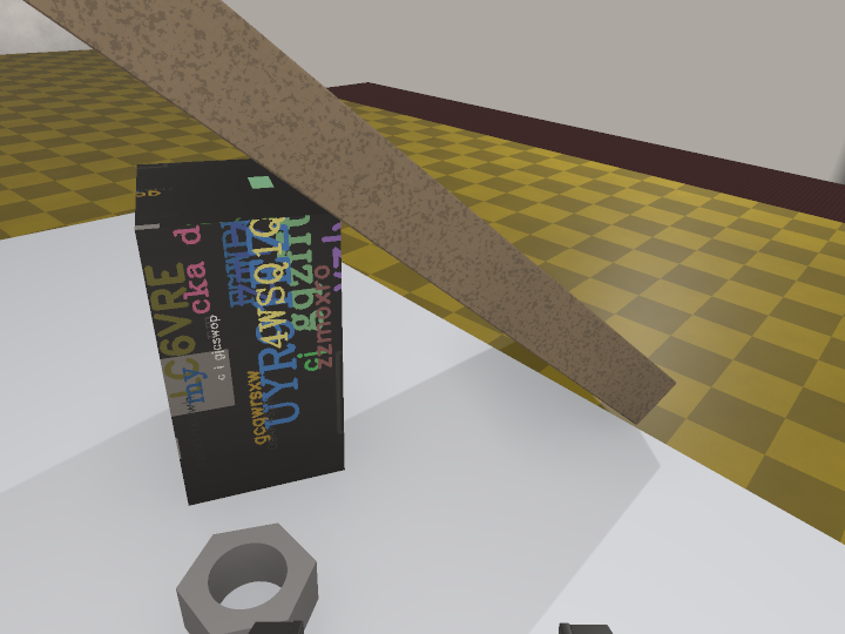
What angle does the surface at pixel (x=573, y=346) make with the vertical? 0 deg
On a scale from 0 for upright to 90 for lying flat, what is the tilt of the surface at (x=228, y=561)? 0 deg
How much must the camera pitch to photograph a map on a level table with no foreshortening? 60 deg
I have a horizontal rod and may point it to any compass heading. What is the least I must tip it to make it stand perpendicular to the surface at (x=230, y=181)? 90 deg
